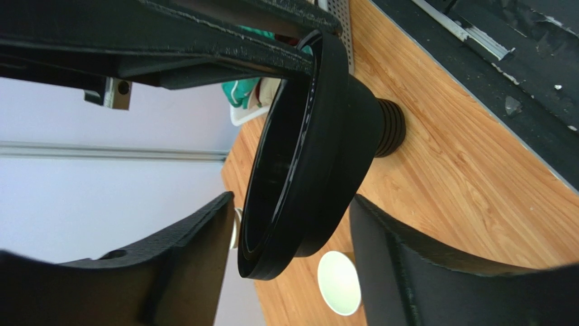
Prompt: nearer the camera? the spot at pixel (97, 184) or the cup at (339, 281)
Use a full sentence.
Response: In this photo, of the spot at pixel (97, 184) and the cup at (339, 281), the one closer to the camera is the cup at (339, 281).

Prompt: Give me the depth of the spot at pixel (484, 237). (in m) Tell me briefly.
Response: The spot at pixel (484, 237) is at a depth of 0.349m.

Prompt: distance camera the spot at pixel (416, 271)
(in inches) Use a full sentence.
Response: Looking through the camera, the spot at pixel (416, 271) is about 2.8in away.

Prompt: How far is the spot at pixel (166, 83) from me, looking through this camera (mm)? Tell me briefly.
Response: The depth of the spot at pixel (166, 83) is 131mm.

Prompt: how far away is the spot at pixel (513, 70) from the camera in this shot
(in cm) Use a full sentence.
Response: Along the camera's viewing axis, the spot at pixel (513, 70) is 32.5cm out.

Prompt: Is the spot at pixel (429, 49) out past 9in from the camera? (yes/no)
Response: Yes.

